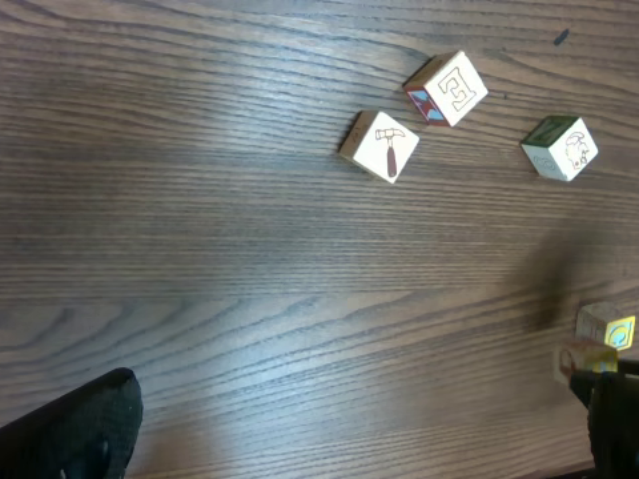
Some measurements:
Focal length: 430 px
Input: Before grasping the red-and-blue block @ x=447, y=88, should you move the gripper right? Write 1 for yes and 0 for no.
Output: 1
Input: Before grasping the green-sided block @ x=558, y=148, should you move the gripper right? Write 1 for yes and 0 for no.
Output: 1
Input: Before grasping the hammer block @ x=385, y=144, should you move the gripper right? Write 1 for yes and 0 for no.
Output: 1
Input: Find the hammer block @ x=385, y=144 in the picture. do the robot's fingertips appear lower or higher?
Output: lower
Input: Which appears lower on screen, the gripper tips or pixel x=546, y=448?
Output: pixel x=546, y=448
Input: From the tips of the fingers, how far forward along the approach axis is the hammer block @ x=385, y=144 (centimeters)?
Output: 16.7
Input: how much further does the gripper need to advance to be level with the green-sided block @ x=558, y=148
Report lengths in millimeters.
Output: 202
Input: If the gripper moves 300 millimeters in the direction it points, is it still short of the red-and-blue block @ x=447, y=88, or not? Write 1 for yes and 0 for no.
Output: 0
